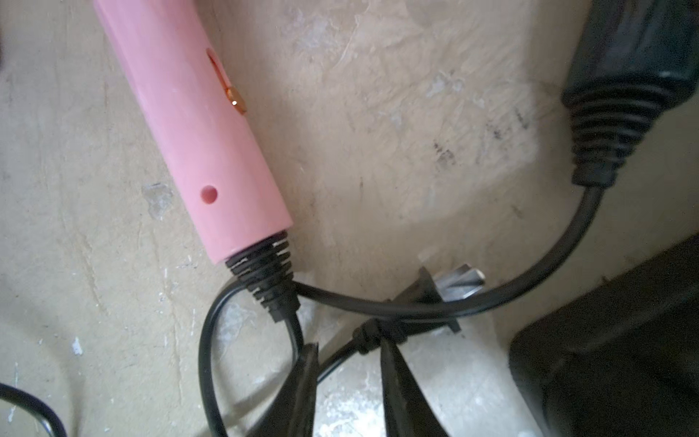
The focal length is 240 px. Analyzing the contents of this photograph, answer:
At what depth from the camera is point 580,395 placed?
0.206 ft

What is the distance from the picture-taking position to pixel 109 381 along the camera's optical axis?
0.125 meters

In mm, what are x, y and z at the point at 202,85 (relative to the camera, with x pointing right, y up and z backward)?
(-52, 44, -88)

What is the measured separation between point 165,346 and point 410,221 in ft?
0.437

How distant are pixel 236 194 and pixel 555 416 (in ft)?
0.384

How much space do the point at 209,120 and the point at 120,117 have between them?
8.5 centimetres

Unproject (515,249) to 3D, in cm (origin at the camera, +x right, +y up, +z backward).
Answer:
(7.1, -1.3, -10.4)

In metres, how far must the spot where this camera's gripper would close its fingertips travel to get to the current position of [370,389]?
0.028

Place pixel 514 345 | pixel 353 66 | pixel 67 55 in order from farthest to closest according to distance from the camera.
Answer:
1. pixel 67 55
2. pixel 353 66
3. pixel 514 345

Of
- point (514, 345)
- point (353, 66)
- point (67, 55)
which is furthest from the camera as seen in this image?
point (67, 55)

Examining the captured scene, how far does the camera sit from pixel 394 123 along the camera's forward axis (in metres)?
0.113

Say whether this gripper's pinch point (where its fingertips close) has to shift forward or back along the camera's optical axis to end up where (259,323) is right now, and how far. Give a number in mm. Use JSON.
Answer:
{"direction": "forward", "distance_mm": 22}

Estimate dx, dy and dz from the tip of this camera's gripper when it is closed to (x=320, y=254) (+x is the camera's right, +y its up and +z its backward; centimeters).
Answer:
(-1.3, 3.5, -1.9)

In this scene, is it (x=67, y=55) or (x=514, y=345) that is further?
(x=67, y=55)

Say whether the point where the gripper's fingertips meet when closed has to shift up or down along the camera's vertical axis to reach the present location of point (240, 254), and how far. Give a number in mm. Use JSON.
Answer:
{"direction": "up", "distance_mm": 38}

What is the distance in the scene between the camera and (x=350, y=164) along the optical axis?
114 millimetres

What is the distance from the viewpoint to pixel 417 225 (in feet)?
0.360

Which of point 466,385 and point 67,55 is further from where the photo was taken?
point 67,55

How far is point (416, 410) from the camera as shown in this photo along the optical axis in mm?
62

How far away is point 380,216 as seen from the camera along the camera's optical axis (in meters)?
0.112

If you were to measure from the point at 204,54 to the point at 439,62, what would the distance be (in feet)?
0.319

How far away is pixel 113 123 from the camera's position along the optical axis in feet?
0.428

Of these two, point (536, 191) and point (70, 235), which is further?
point (70, 235)

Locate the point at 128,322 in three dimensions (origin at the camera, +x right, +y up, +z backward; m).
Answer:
(-0.112, -0.050, -0.125)

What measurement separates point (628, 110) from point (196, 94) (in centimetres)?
14.6

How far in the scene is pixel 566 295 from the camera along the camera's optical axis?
99mm

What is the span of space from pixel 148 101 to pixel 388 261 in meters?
0.110
